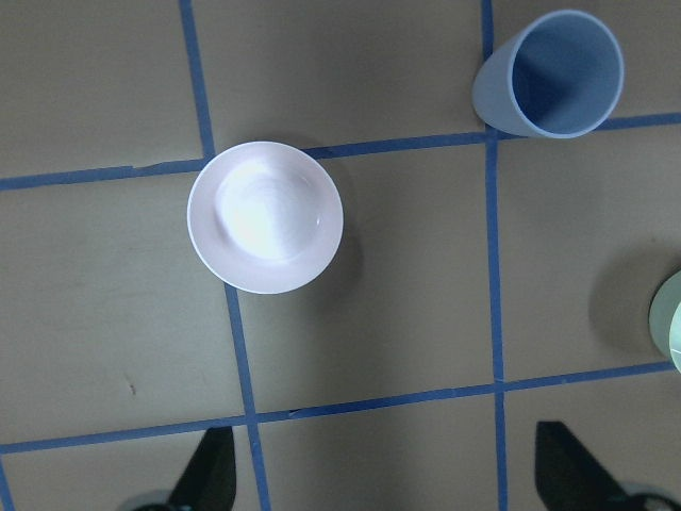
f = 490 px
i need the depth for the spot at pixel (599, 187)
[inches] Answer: The z-distance from the camera to the spot at pixel (599, 187) is 17.5 inches.
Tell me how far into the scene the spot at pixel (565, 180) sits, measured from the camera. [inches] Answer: Relative to the camera, the spot at pixel (565, 180) sits at a depth of 17.3 inches.
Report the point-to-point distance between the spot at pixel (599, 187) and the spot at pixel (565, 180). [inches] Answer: Measured in 3D, the distance from the spot at pixel (599, 187) to the spot at pixel (565, 180) is 1.3 inches.
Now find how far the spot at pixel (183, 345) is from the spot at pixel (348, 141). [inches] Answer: A string stretched from the spot at pixel (348, 141) to the spot at pixel (183, 345) would measure 9.2 inches.
